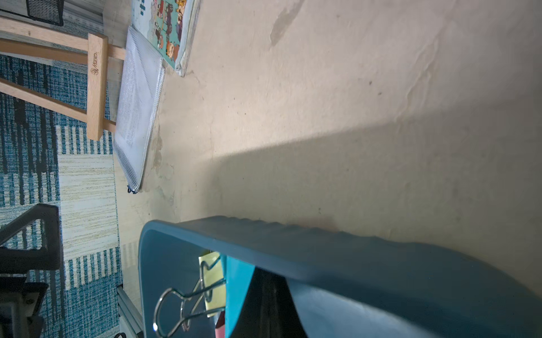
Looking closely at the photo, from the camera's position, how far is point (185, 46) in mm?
218

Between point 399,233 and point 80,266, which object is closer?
point 399,233

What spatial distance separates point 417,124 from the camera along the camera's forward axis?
0.09 m

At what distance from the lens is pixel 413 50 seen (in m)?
0.09

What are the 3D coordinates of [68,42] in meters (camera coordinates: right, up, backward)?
(-0.344, 0.201, -0.328)

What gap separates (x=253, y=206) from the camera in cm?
16.3

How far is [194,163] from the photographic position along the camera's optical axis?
0.23 meters

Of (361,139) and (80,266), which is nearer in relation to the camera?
(361,139)

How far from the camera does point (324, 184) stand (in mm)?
119

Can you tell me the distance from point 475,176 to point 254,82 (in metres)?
0.14

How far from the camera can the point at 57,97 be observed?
1.618 feet

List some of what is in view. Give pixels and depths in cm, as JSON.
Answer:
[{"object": "teal binder clip", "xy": [236, 292], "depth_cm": 14.2}]

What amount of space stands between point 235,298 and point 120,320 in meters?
0.65

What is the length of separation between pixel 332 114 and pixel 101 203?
0.68 metres

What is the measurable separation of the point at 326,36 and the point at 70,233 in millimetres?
713

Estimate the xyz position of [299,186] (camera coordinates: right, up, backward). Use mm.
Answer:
(22, -12, -131)

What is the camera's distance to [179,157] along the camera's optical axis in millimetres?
251

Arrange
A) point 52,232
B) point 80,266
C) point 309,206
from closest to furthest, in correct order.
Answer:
point 309,206, point 52,232, point 80,266
